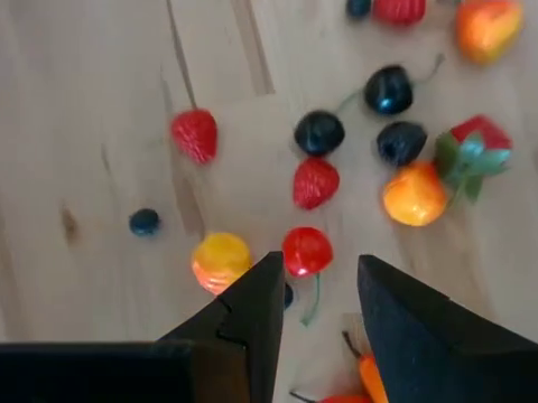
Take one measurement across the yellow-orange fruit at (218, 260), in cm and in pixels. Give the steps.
Actual size ≈ 2.8 cm
Edge pixels: (197, 279), (242, 240)
Size in the image = sqrt((242 - 197)^2 + (279 - 240)^2) = 60 px
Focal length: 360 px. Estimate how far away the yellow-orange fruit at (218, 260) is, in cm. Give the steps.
Depth = focal length * actual size / size in the image = 360 * 2.8 / 60 = 16.8 cm
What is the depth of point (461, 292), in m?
0.200
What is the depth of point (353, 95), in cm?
20.1
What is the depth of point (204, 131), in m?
0.185
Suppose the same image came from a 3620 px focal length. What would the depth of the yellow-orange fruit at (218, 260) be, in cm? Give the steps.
Depth = focal length * actual size / size in the image = 3620 * 2.8 / 60 = 168.9 cm
